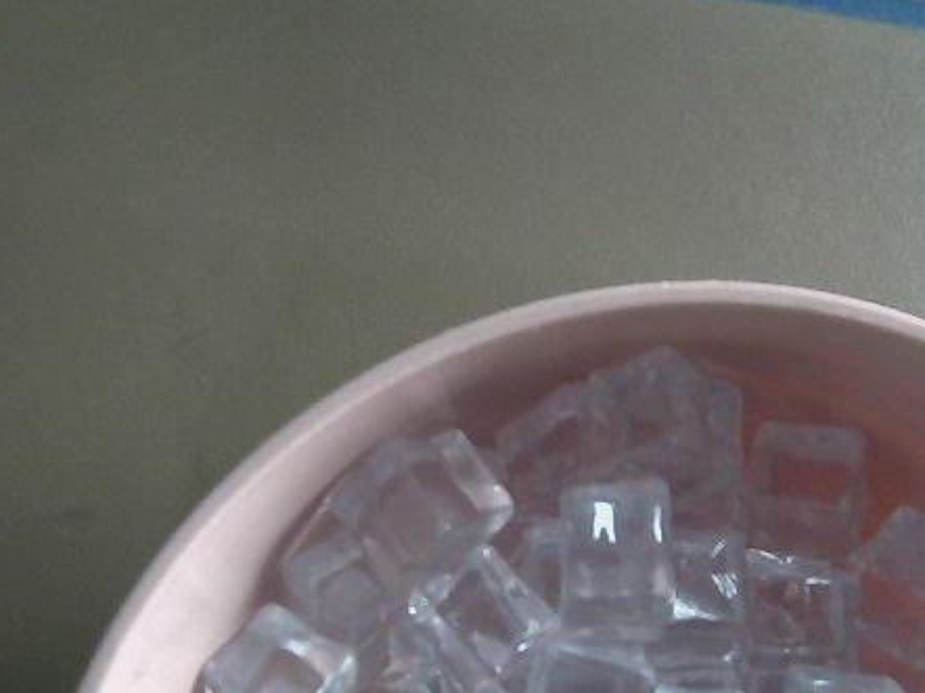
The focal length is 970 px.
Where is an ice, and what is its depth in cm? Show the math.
Location: (806, 467)
Edges: (802, 553), (812, 426)
Apparent size = sqrt((812 - 802)**2 + (553 - 426)**2) = 127 px
Physical size ~ 2.6 cm
Distance = focal length * physical size / apparent size = 970 * 2.6 / 127 = 19.9 cm
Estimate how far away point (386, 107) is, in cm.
24.1
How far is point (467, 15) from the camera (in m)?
0.24
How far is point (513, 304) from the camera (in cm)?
24.5
